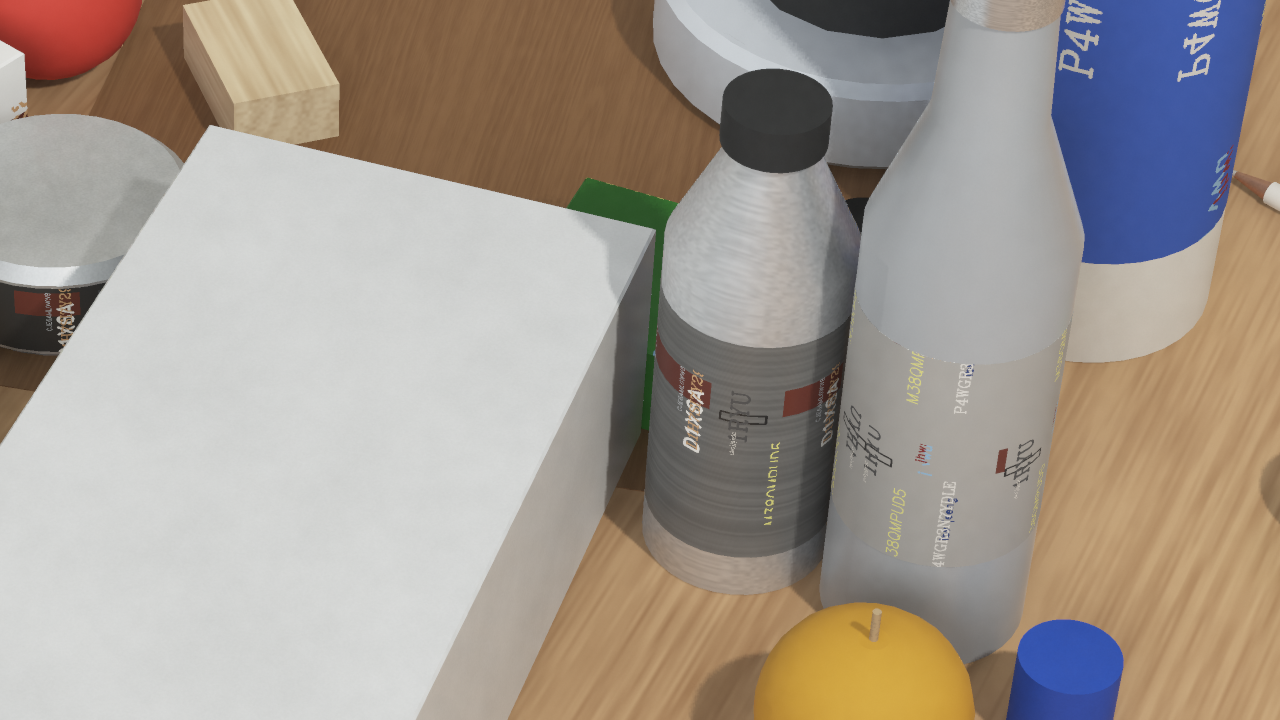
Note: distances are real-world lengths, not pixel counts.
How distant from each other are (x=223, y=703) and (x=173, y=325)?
148mm

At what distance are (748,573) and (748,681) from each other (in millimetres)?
36

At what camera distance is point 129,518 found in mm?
1043

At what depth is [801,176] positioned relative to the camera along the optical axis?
107.2 centimetres

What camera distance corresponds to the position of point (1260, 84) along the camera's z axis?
1359mm

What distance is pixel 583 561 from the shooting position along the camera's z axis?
3.802 feet

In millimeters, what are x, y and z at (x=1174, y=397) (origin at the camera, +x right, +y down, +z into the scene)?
(167, 12, 1230)

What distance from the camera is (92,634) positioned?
1.010 meters

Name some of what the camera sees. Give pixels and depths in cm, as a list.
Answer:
- block [261,69]: 129.6 cm

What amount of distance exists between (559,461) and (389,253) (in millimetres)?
87

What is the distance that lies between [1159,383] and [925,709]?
21.8 cm

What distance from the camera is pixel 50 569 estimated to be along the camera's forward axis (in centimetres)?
102.7

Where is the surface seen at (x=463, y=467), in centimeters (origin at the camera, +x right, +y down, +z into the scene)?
(-4.8, 2.9, 106.6)

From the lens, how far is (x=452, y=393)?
3.572 ft

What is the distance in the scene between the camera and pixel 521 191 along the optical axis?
1.290 metres

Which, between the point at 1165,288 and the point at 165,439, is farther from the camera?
the point at 1165,288

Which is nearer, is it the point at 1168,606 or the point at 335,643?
the point at 335,643

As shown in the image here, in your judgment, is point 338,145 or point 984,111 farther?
point 338,145
